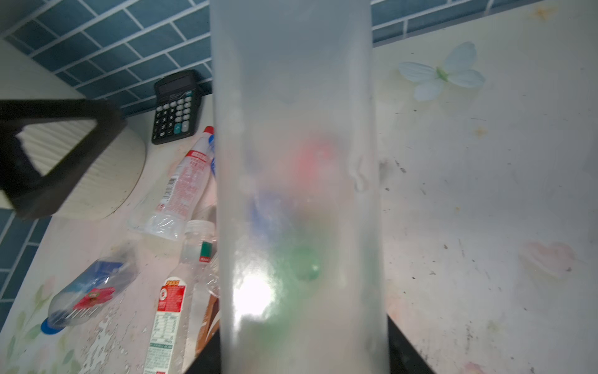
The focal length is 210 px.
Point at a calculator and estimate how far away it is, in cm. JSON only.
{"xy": [179, 94], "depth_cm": 48.2}
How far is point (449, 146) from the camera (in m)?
0.276
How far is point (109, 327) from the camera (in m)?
0.364
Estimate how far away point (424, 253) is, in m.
0.246
